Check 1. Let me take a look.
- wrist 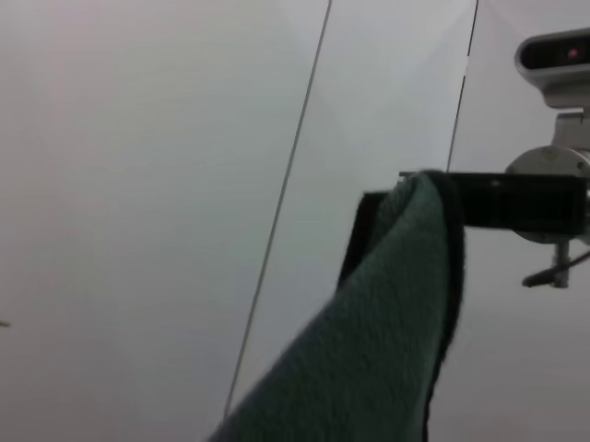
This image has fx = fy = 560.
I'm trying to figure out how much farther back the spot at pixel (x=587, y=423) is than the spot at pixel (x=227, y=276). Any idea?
around 130 mm
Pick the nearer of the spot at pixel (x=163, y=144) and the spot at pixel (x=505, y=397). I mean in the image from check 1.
the spot at pixel (x=163, y=144)
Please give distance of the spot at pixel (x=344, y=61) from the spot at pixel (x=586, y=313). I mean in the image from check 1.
around 483 mm
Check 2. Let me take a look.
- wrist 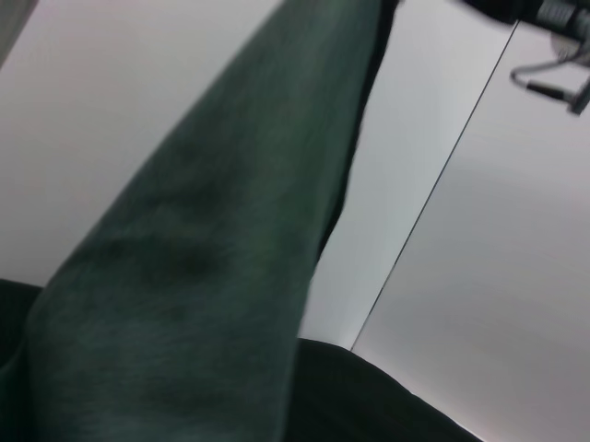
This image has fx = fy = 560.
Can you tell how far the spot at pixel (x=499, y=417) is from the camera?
around 791 mm
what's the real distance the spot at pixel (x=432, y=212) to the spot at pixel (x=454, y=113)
around 155 mm
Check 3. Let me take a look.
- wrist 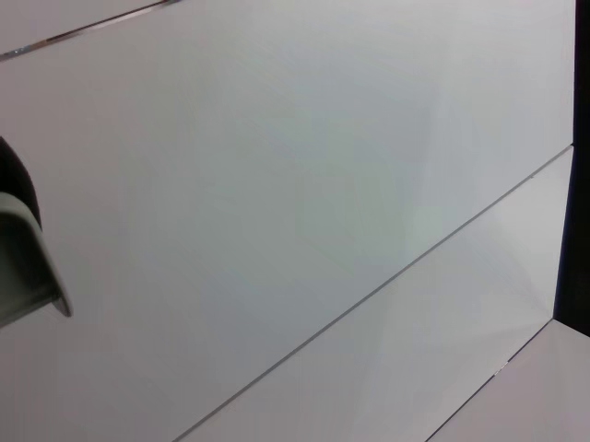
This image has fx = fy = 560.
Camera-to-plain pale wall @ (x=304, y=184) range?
around 578 mm
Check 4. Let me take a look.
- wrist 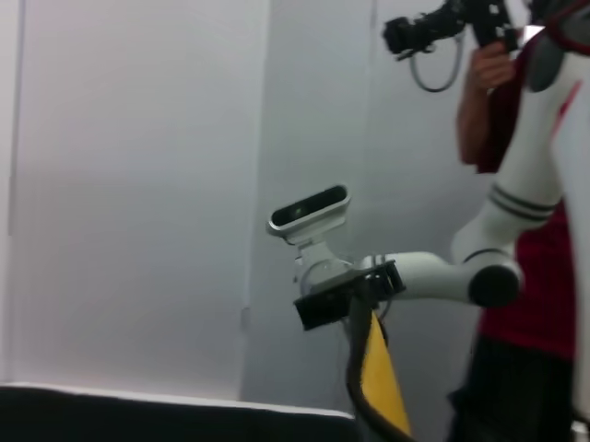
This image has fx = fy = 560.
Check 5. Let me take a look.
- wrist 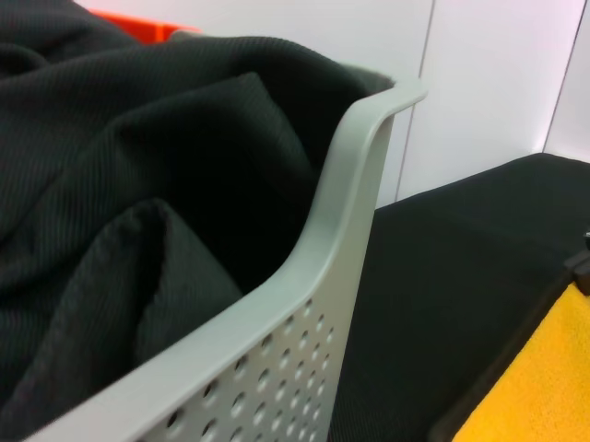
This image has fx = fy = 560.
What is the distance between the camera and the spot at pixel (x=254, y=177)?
around 155 mm
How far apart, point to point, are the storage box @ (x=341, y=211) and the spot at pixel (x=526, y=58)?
around 690 mm
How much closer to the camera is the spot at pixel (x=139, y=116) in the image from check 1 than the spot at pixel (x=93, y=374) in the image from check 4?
396 mm
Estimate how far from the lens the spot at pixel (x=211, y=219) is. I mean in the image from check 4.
around 944 mm
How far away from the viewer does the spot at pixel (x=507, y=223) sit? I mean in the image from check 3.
around 836 mm
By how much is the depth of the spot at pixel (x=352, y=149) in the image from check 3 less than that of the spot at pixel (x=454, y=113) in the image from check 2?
249 mm
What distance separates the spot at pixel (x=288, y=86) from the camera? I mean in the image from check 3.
around 533 mm
